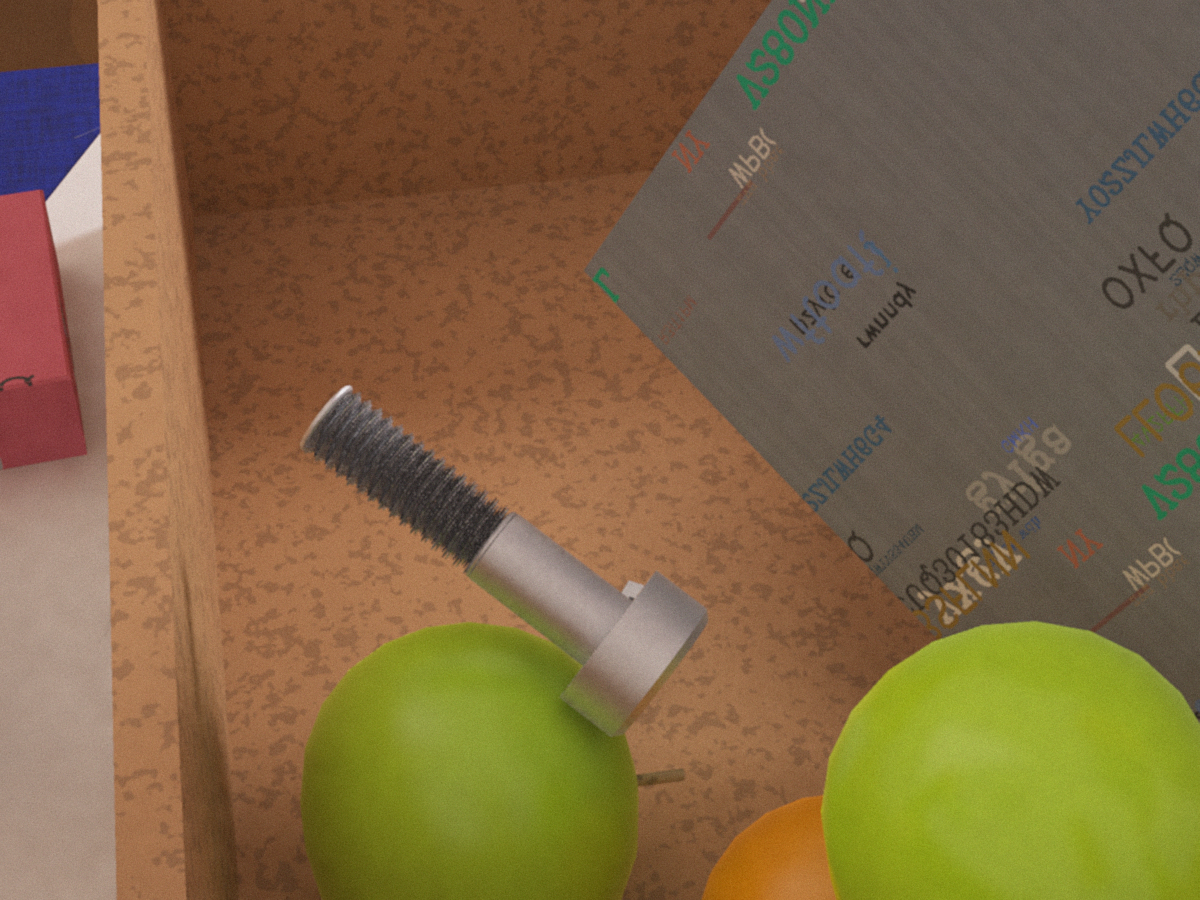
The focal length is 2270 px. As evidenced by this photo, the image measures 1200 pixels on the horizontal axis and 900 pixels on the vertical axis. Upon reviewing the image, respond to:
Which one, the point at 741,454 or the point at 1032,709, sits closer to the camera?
the point at 1032,709

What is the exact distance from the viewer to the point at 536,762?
0.424m

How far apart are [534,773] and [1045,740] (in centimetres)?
11.0

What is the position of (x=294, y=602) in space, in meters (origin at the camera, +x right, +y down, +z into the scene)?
(-0.073, 0.036, 0.542)

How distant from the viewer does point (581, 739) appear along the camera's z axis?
0.432 metres

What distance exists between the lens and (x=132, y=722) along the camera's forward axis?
1.202 ft

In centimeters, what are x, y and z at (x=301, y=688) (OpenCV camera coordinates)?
(-6.9, 5.5, 52.3)

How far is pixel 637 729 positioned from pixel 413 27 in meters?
0.214

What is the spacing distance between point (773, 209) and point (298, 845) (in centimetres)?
17.2

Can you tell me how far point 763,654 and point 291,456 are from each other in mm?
134

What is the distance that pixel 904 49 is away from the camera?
1.350ft

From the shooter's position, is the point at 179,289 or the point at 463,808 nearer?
the point at 463,808

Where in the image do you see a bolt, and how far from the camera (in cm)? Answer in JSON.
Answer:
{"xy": [517, 564], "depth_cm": 42.4}

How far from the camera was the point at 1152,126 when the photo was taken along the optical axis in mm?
387

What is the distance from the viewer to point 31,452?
0.576 meters

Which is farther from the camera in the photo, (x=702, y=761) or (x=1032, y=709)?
(x=702, y=761)

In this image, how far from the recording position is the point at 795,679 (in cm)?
52.5

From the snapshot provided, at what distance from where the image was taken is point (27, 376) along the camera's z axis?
562mm
